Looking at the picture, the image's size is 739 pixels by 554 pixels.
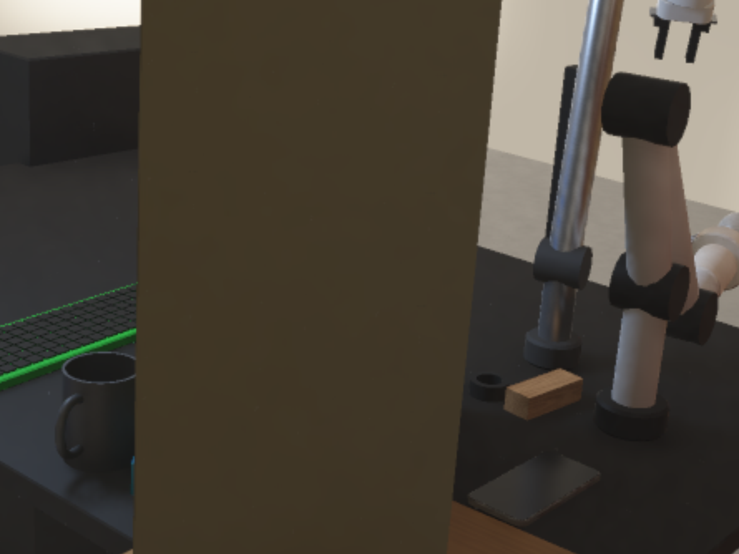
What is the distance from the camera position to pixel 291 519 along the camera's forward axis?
990mm

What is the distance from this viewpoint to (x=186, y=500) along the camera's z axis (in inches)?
39.09

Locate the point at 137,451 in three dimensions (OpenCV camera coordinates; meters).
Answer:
(-0.176, 0.133, 0.983)

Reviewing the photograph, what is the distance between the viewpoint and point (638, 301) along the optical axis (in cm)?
140.1

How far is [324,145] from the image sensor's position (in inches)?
35.06

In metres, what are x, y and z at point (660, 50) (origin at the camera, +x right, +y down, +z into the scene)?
(0.448, -0.350, 1.941)

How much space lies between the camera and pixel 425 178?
0.891 m

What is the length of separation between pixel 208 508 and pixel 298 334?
0.535 ft

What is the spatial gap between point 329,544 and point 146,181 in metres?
0.314

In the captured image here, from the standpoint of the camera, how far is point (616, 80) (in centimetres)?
127.0

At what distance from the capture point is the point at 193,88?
0.886 metres

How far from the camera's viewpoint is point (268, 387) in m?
0.955

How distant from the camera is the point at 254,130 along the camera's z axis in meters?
0.892

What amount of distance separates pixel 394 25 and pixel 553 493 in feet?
2.018

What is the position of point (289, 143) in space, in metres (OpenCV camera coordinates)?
(-0.056, -0.093, 0.893)

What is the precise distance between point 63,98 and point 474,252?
162.2 centimetres
